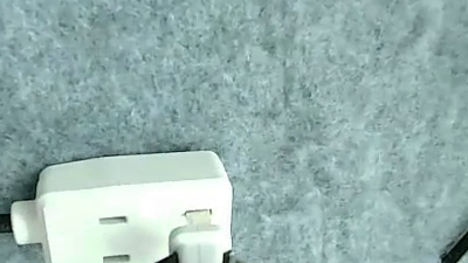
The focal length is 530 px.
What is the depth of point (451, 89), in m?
0.168
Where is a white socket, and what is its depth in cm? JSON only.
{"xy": [110, 193], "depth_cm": 13.2}
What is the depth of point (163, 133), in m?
0.147
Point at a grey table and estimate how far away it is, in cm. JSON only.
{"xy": [366, 59], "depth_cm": 15.4}
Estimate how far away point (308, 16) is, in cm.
14.3
